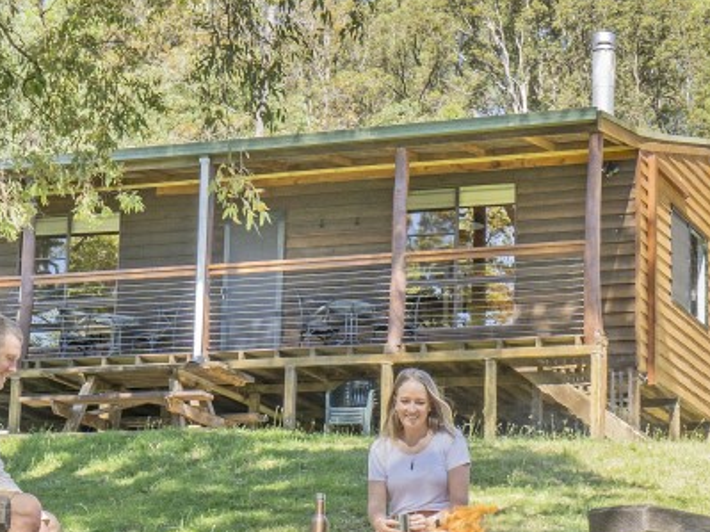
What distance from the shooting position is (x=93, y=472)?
13.7 metres

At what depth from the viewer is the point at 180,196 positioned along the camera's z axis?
21501 mm

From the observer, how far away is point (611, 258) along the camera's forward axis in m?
19.6

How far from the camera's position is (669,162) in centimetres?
2083

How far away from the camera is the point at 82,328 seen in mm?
20731

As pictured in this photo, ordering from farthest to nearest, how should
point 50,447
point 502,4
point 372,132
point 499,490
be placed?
point 502,4 > point 372,132 > point 50,447 > point 499,490

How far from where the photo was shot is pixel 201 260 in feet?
61.4

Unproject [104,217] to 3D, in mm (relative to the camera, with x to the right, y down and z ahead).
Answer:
(-3581, -686, 22058)

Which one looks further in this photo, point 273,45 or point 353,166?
point 353,166

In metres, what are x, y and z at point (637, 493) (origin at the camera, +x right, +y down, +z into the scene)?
(2.09, 1.69, 11.59)

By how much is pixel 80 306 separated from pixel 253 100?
9.50m

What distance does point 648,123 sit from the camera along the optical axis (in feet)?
154

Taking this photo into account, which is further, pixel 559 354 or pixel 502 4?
pixel 502 4

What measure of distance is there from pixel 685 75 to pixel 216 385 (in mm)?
30127

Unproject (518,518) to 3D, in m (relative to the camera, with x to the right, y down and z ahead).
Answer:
(1.10, 1.71, 10.50)

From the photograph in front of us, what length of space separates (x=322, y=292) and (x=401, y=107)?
75.3 feet

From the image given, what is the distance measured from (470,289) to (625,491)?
905 centimetres

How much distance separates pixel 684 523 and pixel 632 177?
1492cm

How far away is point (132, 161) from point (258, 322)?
2949mm

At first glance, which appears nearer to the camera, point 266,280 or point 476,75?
point 266,280

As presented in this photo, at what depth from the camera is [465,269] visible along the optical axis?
816 inches

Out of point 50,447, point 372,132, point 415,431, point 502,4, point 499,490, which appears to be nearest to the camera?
point 415,431

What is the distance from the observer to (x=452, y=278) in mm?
20065
